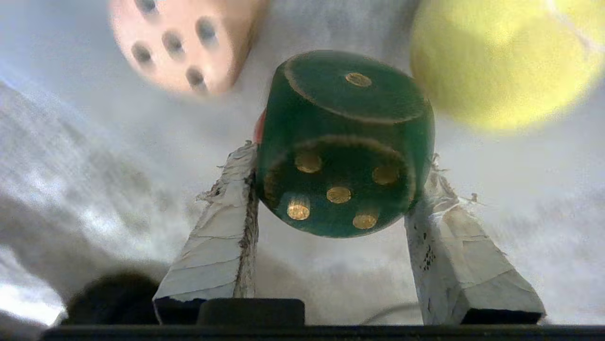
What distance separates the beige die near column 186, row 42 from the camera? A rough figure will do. 118 millimeters
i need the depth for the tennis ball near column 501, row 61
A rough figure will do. 103 millimeters
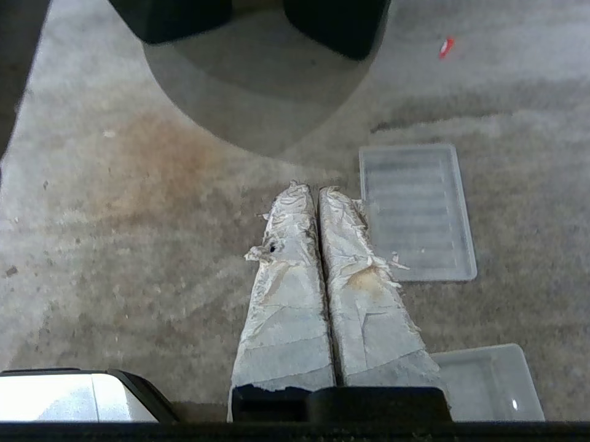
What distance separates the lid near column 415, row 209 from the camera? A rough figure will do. 735 millimeters
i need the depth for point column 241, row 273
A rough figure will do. 710 millimeters
